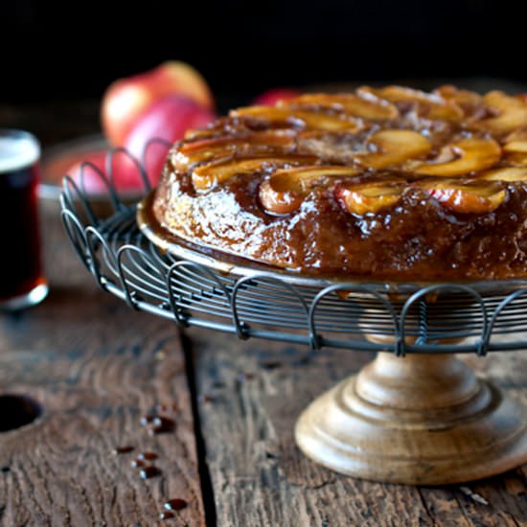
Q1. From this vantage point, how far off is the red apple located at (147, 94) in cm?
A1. 95.9

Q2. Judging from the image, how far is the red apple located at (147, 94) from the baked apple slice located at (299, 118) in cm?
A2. 33.2

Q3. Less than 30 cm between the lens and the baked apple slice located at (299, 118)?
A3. no

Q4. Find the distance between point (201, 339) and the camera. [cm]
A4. 72.2

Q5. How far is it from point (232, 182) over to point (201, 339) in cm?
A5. 15.8

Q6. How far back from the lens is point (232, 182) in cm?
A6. 58.5

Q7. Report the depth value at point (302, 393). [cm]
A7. 66.8

